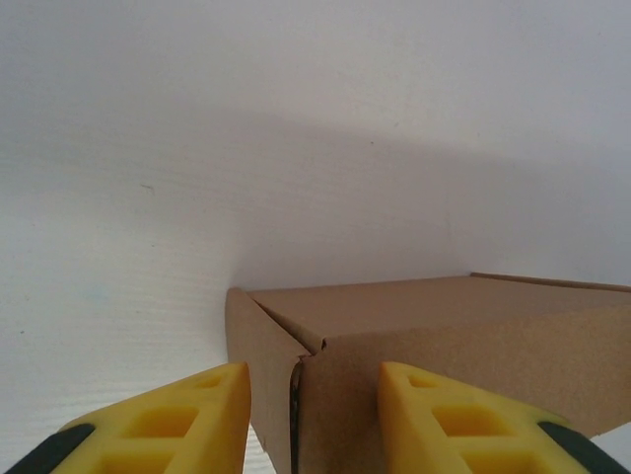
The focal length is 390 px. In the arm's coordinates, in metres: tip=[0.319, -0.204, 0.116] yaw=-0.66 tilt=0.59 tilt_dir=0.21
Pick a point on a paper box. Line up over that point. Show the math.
Paper box: at (444, 316)
Where the gripper would land: (317, 378)
Error right in the image: about 0.049 m
Error up in the image: about 0.008 m
Image right, in the arm's axes = (cos(yaw), sin(yaw)) = (cos(-0.66), sin(-0.66)) = (0.790, -0.613)
Image up, in the arm's axes = (-sin(yaw), cos(yaw)) = (0.613, 0.790)
Move = error right * image right + error up * image up = 0.049 * (0.790, -0.613) + 0.008 * (0.613, 0.790) = (0.044, -0.024) m
New position = tip + move = (0.319, -0.204) + (0.044, -0.024) = (0.363, -0.228) m
Length of the move = sqrt(0.044^2 + (-0.024)^2) = 0.050 m
Lined up before the move (within 0.02 m)? 0.050 >= 0.02, so no
